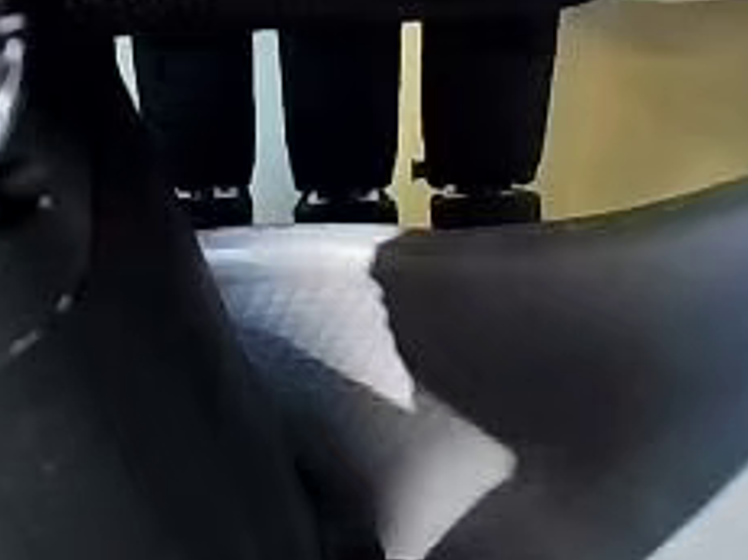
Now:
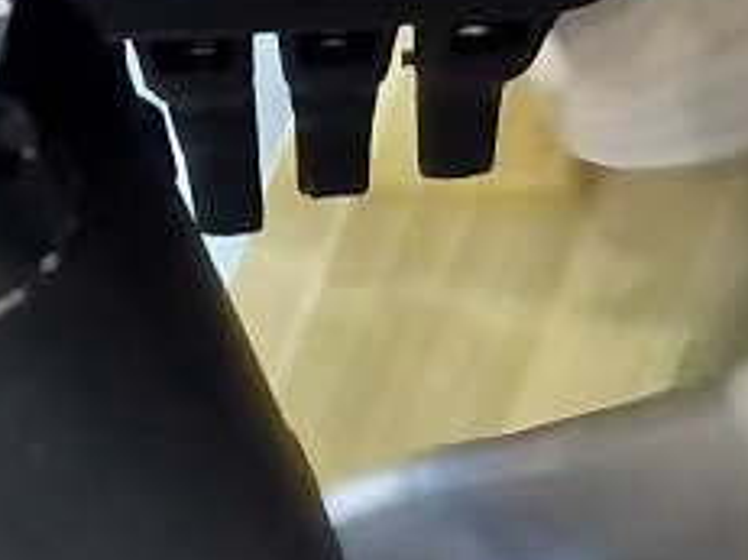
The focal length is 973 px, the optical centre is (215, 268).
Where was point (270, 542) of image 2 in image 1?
on the gripper
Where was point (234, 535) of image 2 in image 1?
on the gripper
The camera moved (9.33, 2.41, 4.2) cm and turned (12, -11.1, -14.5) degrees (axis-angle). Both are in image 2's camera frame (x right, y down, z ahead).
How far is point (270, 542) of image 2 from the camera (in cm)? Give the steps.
Match in image 1: it moves with the camera, so can't triangulate
Estimated depth ~ 7.3 cm
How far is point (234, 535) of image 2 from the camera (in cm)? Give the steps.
Match in image 1: it moves with the camera, so can't triangulate
Estimated depth ~ 7.0 cm
